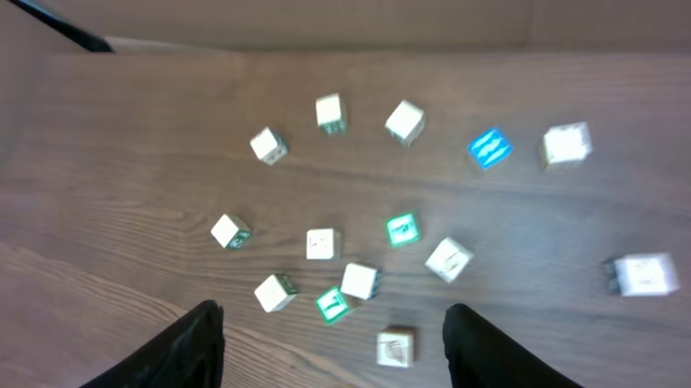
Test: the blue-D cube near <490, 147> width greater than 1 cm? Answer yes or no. Yes.
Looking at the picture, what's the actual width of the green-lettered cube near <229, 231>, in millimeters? Approximately 43 mm.
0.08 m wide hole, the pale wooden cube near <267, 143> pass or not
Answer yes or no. Yes.
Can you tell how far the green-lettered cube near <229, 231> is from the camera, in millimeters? Approximately 424 mm.
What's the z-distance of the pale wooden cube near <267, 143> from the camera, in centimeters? Approximately 43.0 cm.
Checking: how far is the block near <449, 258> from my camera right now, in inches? Approximately 13.0 in.
